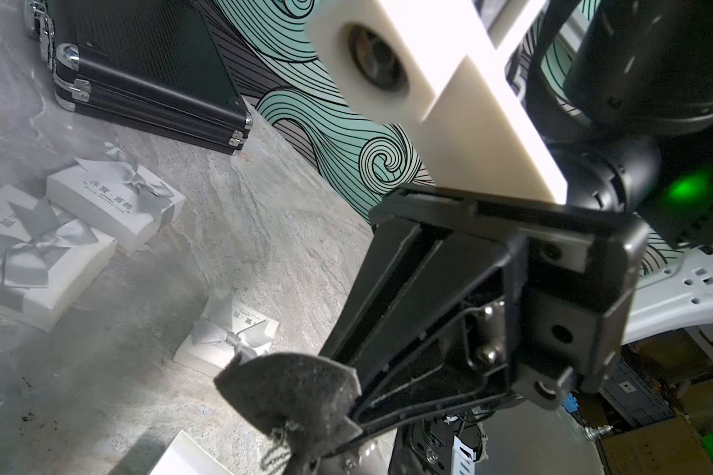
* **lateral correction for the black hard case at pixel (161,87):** Left
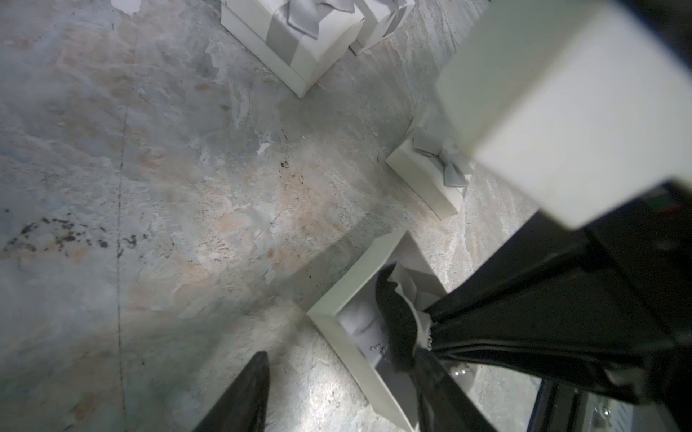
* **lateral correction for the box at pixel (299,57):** Left
